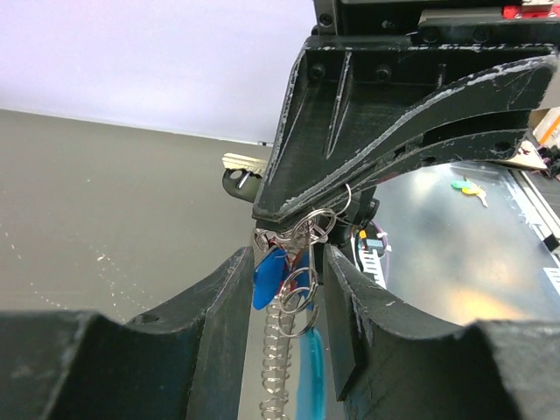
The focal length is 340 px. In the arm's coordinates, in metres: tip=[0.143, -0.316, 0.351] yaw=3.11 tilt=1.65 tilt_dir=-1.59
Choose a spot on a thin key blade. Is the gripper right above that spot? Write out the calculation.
Thin key blade: pixel (234, 162)
Where the gripper would land: (285, 259)
Offset right in the image ≈ -0.028 m
Offset up in the image ≈ 0.039 m
Image right, in the arm's axes = (cos(yaw), sin(yaw)) = (cos(3.11), sin(3.11)) = (-1.000, 0.032)
Image up, in the arm's axes = (-sin(yaw), cos(yaw)) = (-0.032, -1.000)
Move = offset right × image right + offset up × image up = -0.028 × (-1.000, 0.032) + 0.039 × (-0.032, -1.000) = (0.027, -0.040) m
New position = tip + move = (0.143, -0.316) + (0.027, -0.040) = (0.170, -0.356) m
Length of the move = √(0.027² + (-0.040)²) = 0.048 m
Lined up (within 0.02 m)? 0.048 ≥ 0.02, so no
